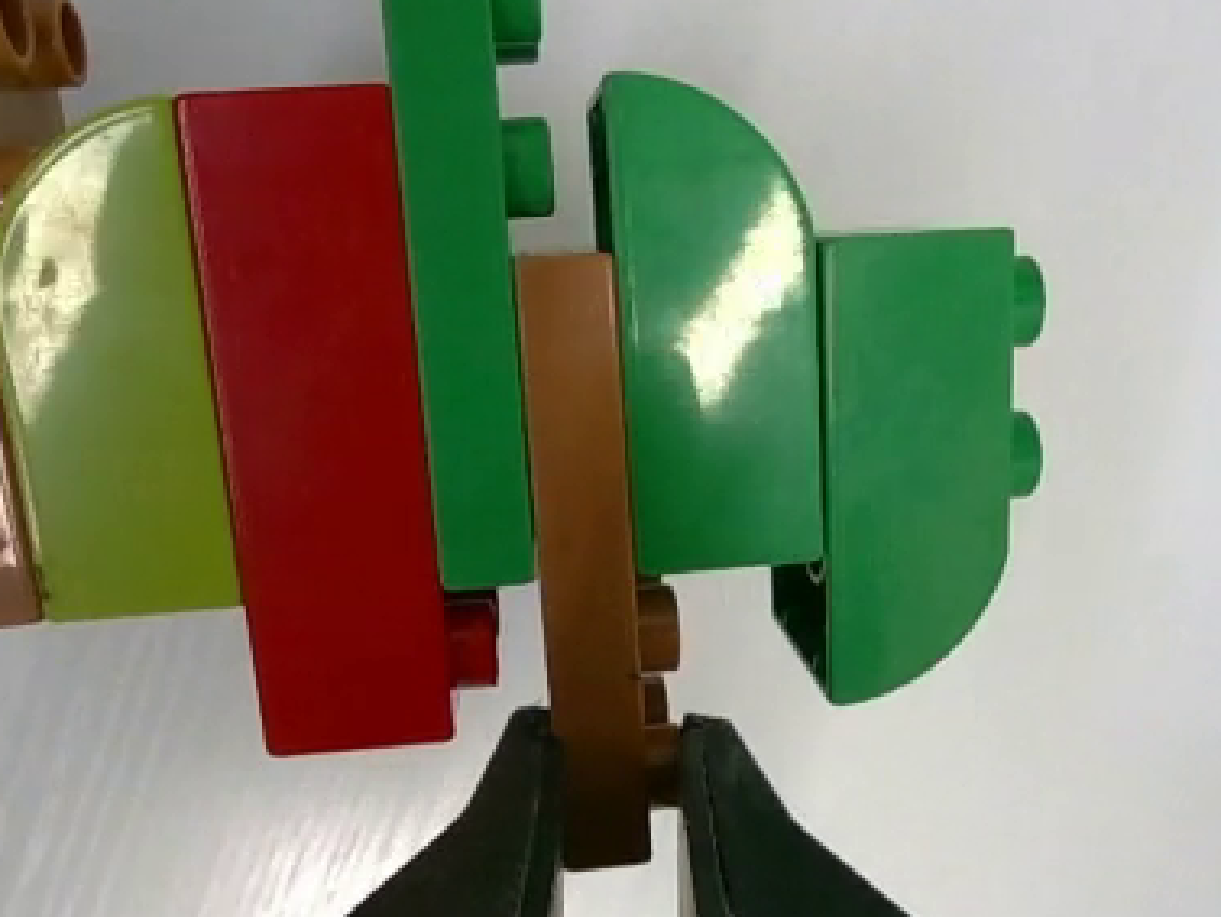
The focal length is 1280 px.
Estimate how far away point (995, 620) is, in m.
0.256
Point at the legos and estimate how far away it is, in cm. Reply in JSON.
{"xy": [399, 328], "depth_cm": 11.7}
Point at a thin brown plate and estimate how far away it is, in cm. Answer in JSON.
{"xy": [584, 523], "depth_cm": 12.4}
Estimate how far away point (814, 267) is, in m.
0.121
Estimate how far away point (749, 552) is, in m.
0.127
